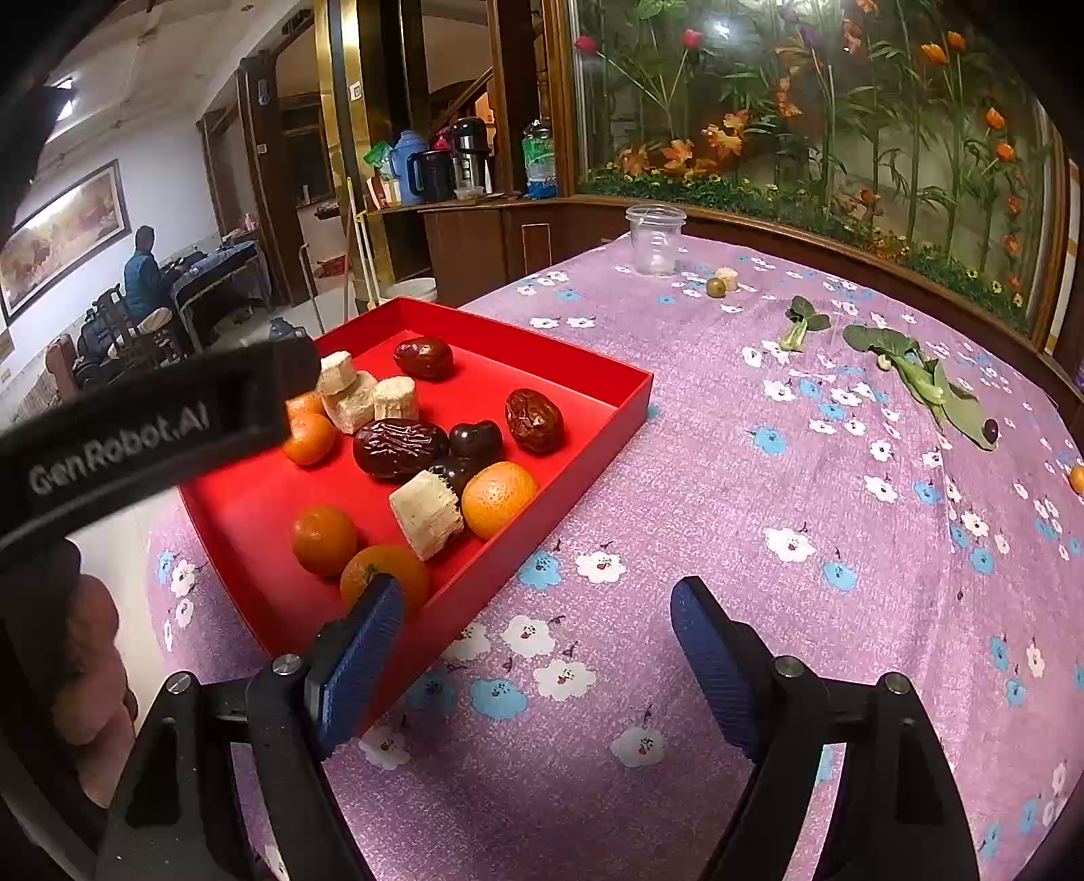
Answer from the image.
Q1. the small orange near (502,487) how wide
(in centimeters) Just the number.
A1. 3.4

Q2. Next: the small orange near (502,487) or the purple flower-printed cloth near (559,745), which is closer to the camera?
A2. purple flower-printed cloth

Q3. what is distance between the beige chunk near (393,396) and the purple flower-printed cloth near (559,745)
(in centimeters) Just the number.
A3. 19.3

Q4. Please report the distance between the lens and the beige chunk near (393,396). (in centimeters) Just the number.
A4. 22.4

